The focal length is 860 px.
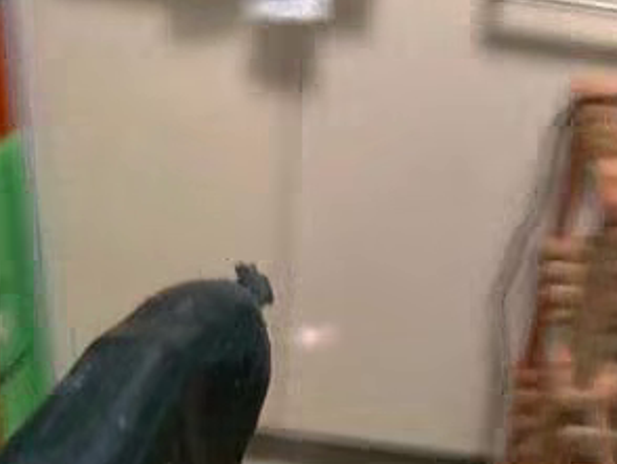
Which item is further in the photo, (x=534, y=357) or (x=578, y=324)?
(x=534, y=357)

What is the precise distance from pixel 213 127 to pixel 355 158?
0.516ft

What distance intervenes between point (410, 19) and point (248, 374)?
0.797m

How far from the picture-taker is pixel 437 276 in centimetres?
97.7

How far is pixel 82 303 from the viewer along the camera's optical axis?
110.2 centimetres

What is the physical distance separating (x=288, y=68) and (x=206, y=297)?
0.828 m

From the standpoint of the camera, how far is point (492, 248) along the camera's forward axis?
3.101 ft

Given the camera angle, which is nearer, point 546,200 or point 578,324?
point 578,324

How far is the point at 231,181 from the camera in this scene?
0.976m

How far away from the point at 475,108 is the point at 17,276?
572 mm

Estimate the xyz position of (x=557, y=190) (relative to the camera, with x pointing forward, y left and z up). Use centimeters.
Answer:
(89.4, -26.7, 4.5)

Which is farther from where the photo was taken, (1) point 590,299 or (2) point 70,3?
(2) point 70,3

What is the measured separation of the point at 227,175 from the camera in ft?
3.195

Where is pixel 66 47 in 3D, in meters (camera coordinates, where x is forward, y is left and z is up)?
(0.945, 0.250, 0.194)

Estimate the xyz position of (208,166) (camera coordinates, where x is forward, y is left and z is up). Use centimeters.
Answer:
(97.3, 10.7, 7.2)

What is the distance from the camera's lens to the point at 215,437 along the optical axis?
8.4 cm

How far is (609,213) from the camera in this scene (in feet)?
1.990

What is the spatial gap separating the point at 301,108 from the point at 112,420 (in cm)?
86.0

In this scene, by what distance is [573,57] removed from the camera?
0.829 m

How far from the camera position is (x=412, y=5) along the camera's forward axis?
33.12 inches

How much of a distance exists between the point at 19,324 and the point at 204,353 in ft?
3.509
